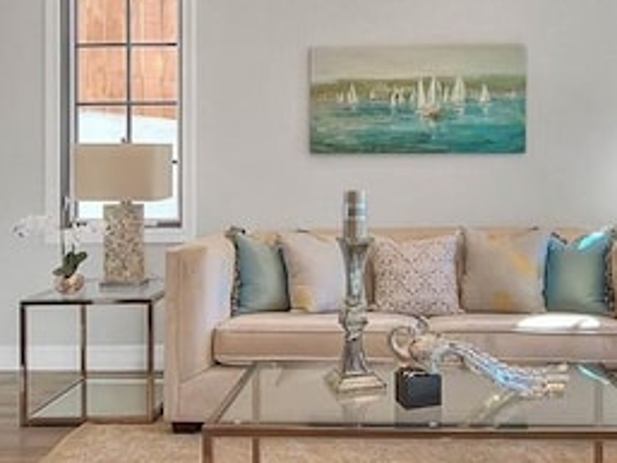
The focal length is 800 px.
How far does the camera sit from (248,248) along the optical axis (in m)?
3.84

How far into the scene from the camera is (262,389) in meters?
2.43

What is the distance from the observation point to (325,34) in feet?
14.4

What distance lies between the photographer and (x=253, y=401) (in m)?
2.31

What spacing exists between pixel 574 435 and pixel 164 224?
9.72 feet

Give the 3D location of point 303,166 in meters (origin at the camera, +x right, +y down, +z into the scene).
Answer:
(-0.03, -0.37, 4.45)

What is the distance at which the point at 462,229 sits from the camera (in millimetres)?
4169

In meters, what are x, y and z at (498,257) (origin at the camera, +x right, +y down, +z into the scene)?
(0.90, 0.11, 3.86)

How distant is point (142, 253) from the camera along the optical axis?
403 cm

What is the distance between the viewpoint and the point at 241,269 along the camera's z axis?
3.82m

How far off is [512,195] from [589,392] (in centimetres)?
216

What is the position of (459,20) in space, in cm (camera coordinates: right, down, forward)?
(84, -118, 436)

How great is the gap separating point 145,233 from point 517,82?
7.26 feet

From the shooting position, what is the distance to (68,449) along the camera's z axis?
330cm

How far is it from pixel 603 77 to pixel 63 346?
11.0 feet

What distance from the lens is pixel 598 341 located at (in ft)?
11.4

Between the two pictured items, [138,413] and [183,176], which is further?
[183,176]

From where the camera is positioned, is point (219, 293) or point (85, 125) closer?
point (219, 293)

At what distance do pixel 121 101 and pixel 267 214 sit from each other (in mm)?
1077

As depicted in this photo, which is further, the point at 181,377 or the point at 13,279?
the point at 13,279

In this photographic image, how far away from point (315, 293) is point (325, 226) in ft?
2.45
